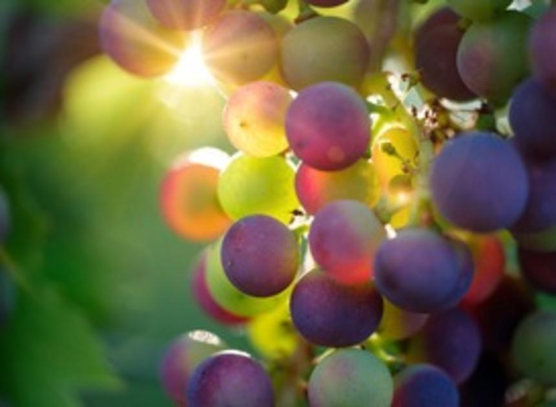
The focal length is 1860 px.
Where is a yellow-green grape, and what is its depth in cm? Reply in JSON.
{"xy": [258, 188], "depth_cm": 30.8}
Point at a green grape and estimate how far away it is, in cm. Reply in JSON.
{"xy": [232, 292], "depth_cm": 32.4}
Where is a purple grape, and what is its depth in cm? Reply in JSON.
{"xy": [480, 182], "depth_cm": 27.4}
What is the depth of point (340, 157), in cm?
29.0
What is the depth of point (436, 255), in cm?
28.0
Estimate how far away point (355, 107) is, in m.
0.291
